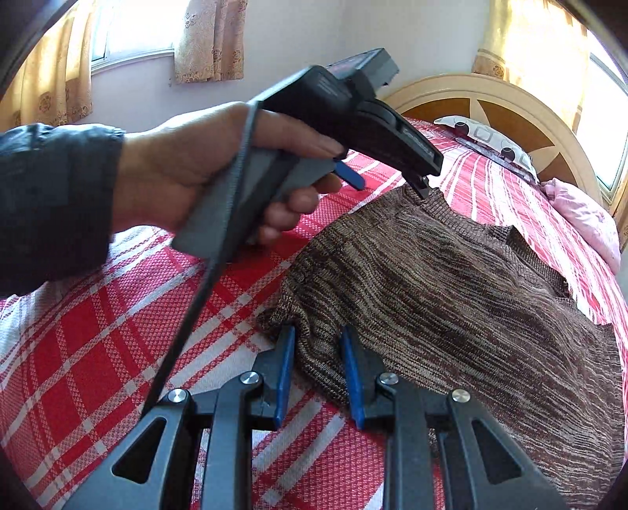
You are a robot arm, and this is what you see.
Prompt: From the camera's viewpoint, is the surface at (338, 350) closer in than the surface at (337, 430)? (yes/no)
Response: No

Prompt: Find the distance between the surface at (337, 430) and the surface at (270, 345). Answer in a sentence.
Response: The real-world distance between the surface at (337, 430) and the surface at (270, 345) is approximately 5.7 centimetres.

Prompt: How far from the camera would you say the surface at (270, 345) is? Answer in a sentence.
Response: Along the camera's viewing axis, the surface at (270, 345) is 12.4 centimetres out.

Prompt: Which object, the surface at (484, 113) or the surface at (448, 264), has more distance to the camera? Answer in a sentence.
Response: Given the surface at (484, 113) and the surface at (448, 264), the farther one from the lens is the surface at (484, 113).

